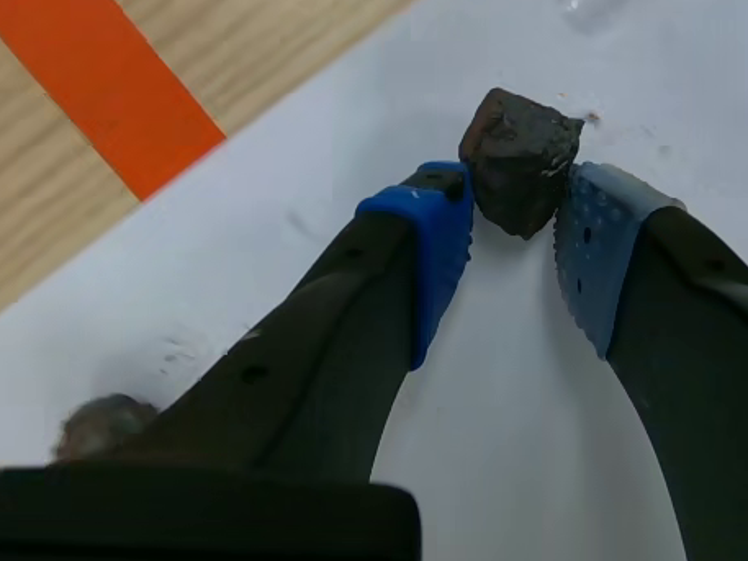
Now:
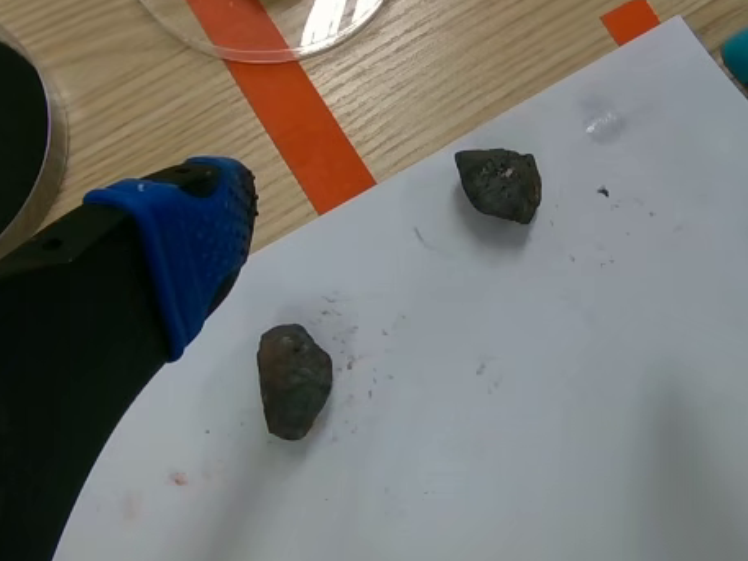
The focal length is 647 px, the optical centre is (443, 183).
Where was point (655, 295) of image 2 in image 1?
hidden
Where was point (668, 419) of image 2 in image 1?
hidden
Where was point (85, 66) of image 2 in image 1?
out of view
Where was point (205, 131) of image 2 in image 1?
out of view
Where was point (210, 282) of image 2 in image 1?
on the gripper
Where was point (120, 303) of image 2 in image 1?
on the gripper
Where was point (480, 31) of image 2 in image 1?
out of view
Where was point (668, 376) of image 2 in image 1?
hidden
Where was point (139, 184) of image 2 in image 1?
on the gripper
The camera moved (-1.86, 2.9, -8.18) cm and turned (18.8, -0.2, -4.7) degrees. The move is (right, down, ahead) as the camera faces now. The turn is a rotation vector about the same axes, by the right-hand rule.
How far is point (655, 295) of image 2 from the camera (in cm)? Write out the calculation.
Match in image 1: hidden, so can't triangulate
Estimated depth ≈ 19.8 cm
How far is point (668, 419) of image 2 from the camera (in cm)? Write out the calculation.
Match in image 1: hidden, so can't triangulate
Estimated depth ≈ 18.9 cm
